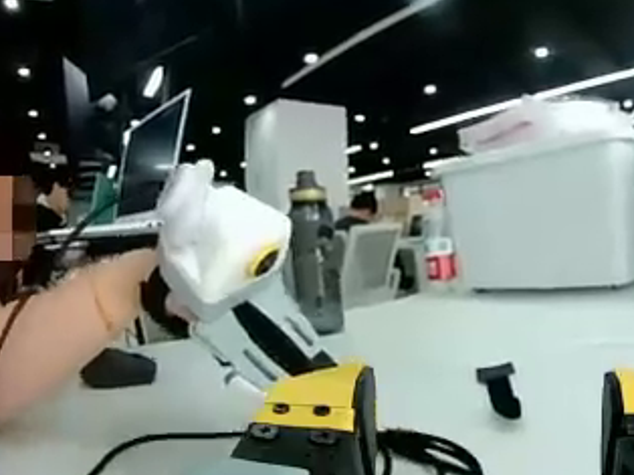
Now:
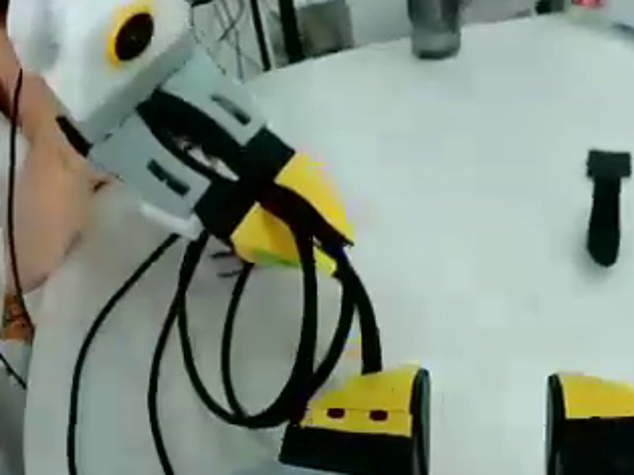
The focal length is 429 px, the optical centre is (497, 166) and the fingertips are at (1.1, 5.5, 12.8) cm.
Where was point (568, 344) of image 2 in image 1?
[504, 467]
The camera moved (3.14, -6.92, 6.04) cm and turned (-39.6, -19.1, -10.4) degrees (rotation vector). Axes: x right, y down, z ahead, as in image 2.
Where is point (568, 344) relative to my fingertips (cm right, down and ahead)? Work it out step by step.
In image 1: (504, 467)
Lens distortion: too large to triangulate
Depth ≈ 18.3 cm
Right of the camera ≈ 3.3 cm
Down from the camera ≈ 8.2 cm
From the fingertips = (right, down, depth) - fingertips = (3.3, 8.2, 18.3) - (1.1, 5.5, 12.8) = (2.2, 2.7, 5.5) cm
Between the fingers? no
